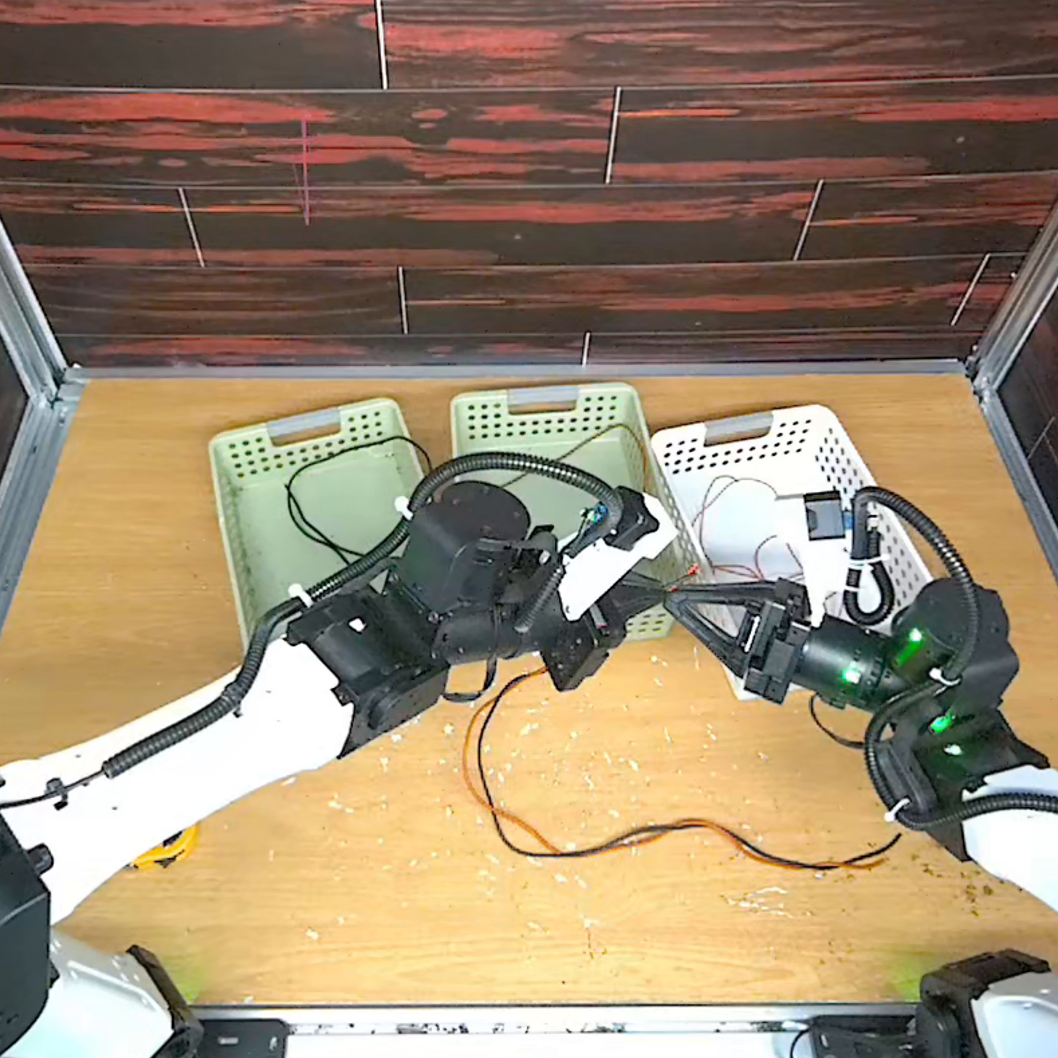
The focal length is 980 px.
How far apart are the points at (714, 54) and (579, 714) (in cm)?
63.5
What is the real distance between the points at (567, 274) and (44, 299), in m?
0.622
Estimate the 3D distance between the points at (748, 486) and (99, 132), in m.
0.769
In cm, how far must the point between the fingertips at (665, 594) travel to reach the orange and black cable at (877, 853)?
33.6
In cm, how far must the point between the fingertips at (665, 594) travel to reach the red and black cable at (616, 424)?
39.9
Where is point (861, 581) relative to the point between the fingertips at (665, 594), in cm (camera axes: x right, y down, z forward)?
13.0, -1.6, -4.6
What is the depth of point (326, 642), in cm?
57.0
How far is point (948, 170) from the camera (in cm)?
103.0
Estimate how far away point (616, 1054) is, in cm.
77.7
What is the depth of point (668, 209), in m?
1.054
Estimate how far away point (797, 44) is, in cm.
91.6
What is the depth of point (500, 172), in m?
1.016
